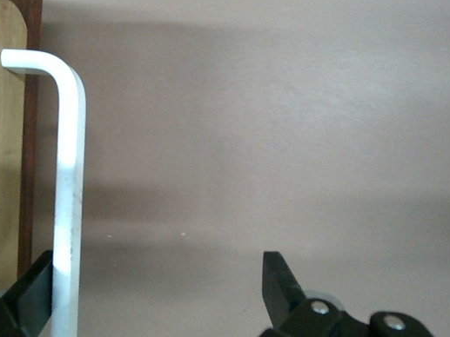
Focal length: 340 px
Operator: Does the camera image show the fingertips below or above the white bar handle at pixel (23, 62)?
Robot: In the camera image, the fingertips are below the white bar handle at pixel (23, 62).
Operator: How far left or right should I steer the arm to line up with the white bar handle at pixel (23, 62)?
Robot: About 54 mm to the left, I think.
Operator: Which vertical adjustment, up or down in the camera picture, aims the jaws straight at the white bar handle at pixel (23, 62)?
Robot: Up, in the image.
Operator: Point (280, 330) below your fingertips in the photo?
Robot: Yes.
